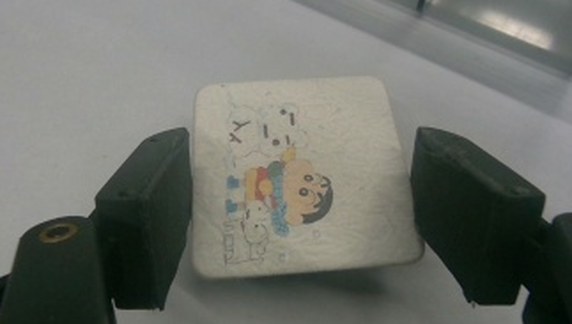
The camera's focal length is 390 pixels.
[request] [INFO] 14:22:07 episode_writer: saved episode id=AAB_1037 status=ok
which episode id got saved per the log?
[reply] The saved episode id is AAB_1037.
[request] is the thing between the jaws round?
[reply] No, it's square with rounded corners.
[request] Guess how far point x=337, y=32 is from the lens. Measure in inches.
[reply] 6.0 in
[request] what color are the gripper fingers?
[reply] Dark grey, nearly black.
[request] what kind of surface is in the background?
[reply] It's a plain, smooth, light grey surface.
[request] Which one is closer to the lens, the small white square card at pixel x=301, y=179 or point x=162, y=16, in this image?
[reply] The small white square card at pixel x=301, y=179
